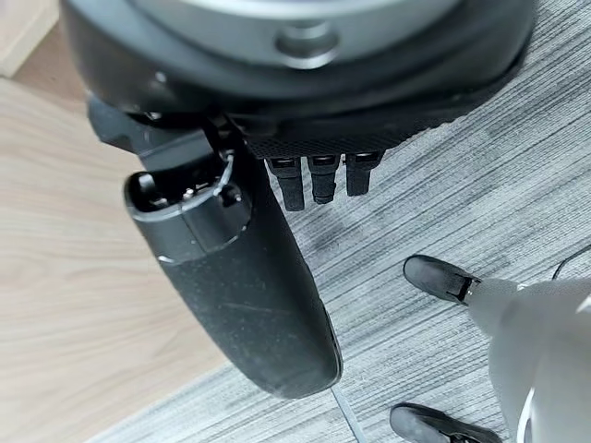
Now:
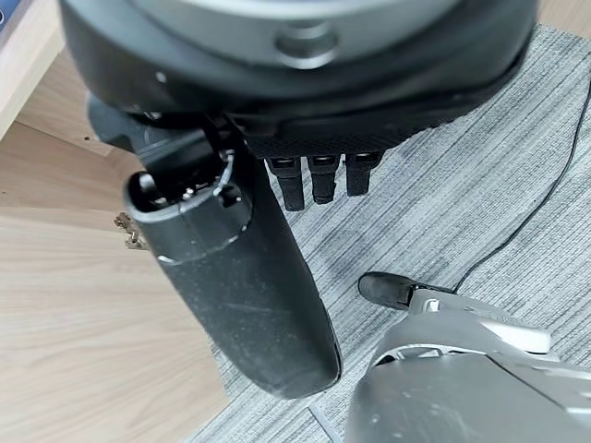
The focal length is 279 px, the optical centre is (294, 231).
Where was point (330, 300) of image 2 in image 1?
[368, 273]
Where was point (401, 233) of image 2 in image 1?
[466, 220]
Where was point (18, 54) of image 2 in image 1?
out of view
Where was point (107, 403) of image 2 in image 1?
[140, 329]
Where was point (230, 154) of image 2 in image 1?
on the gripper
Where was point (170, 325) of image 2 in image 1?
hidden
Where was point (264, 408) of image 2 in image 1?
hidden
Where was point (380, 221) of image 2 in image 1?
[446, 203]
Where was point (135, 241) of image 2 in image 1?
hidden
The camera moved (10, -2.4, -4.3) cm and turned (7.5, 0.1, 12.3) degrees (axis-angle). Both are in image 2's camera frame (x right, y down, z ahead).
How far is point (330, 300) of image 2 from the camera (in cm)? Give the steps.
Match in image 1: (368, 273)
Lens distortion: small
Without the rotation = (368, 273) rotated by (-7.5, -0.1, -12.3) degrees = (381, 294)
Parallax in x = 381 - 330 = 51 px
Pixels from centre = 381 - 294 = 87 px
Depth = (focal length * move right - pixels from centre * move ahead) / parallax = (279 * 10 - 87 * (-4.3)) / 51 = (2790 - (-374.1)) / 51 = 3164.1 / 51 = 62.0 cm
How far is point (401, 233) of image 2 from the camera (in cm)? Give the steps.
Match in image 1: (466, 220)
Lens distortion: small
Without the rotation = (466, 220) rotated by (-7.5, -0.1, -12.3) degrees = (462, 220)
Parallax in x = 462 - 401 = 61 px
Pixels from centre = 462 - 294 = 168 px
Depth = (focal length * move right - pixels from centre * move ahead) / parallax = (279 * 10 - 168 * (-4.3)) / 61 = (2790 - (-722.4)) / 61 = 3512.4 / 61 = 57.6 cm
